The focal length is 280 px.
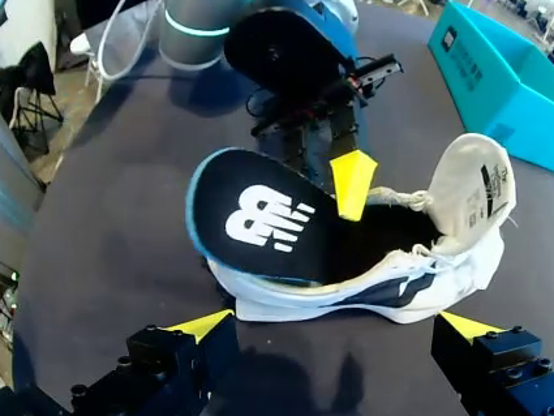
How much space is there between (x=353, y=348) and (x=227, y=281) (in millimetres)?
137

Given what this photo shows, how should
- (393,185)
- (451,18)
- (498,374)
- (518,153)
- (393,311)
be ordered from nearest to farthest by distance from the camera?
(498,374), (393,311), (393,185), (518,153), (451,18)

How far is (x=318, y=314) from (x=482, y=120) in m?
0.373

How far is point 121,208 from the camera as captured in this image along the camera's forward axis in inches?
11.54

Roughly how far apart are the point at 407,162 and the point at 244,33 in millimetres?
266

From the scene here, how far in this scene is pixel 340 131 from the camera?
0.171m

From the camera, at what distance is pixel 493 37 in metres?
0.430

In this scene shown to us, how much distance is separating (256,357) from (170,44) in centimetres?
35.3

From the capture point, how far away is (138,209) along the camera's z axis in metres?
0.292

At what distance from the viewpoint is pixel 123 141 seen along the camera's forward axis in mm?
343

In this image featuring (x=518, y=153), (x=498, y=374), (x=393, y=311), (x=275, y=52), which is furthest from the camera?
(x=518, y=153)

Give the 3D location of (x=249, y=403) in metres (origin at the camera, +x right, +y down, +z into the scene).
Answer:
(-0.034, 0.172, 0.200)

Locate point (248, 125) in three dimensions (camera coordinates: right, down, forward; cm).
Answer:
(-4.0, -10.7, 35.0)

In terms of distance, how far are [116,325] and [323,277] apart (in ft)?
0.728

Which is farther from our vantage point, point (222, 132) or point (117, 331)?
point (222, 132)

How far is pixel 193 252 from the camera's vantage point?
269mm

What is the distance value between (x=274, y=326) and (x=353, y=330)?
0.074 metres

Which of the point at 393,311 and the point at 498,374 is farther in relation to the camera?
the point at 393,311

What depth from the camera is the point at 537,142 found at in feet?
0.973

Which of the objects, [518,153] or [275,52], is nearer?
[275,52]

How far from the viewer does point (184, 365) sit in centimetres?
6.8

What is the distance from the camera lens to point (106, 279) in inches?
9.94

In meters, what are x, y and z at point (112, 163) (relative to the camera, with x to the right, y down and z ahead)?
(-0.228, -0.060, 0.324)
